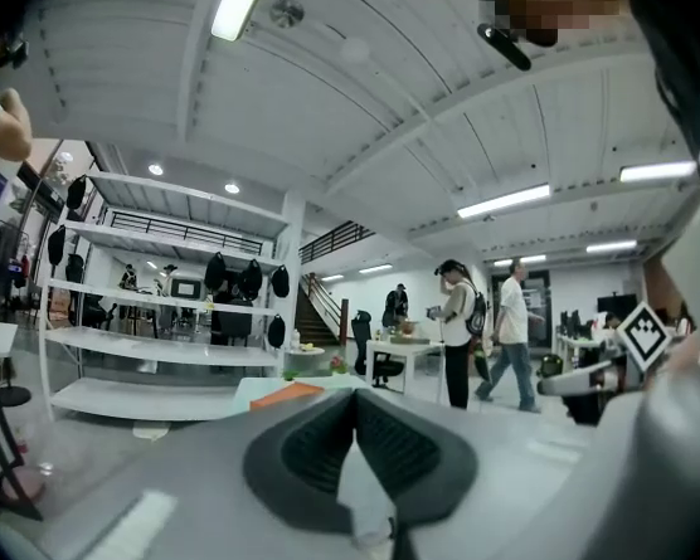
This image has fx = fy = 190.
depth of the surface at column 295, row 350
In m, please. Number only. -> 1.62
Tell which is farther away: the surface at column 322, row 160 or the surface at column 480, row 359. -> surface at column 322, row 160
The surface at column 281, row 287 — depth in m? Number only. -> 1.51
How far does the camera sit from the surface at column 363, row 210 in m? Number only. -> 3.09
Which is nearer in depth, the surface at column 447, row 225 or the surface at column 409, row 168? -> surface at column 409, row 168
